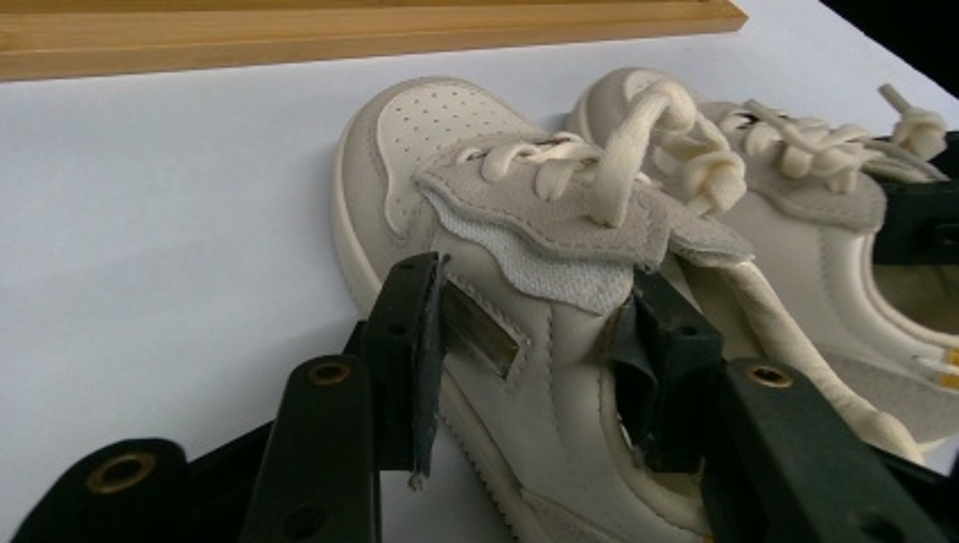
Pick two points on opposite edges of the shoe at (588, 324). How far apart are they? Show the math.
True size ~ 6.8 cm
Edge pixels: (459, 436), (711, 220)
Size in pixels = sqrt((711 - 459)**2 + (436 - 220)**2) = 332 px
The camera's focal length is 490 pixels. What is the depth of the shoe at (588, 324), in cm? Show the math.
Distance = focal length * true size / size in pixels = 490 * 6.8 / 332 = 10.0 cm
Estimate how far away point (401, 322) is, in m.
0.075
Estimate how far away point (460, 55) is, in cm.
22.6
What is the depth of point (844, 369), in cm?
11.1
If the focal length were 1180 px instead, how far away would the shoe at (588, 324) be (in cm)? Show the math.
Distance = focal length * true size / size in pixels = 1180 * 6.8 / 332 = 24.2 cm
